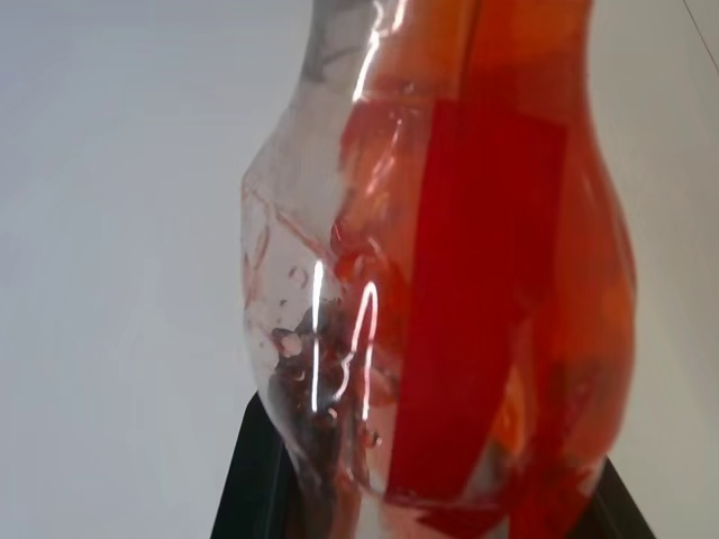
1. Where along the depth axis is the surface at (237, 482), counting from the camera?
(a) 6cm
(b) 1cm
(c) 2cm
(d) 4cm
a
2. I'd like the distance from the camera to the surface at (224, 508).
(a) 3cm
(b) 6cm
b
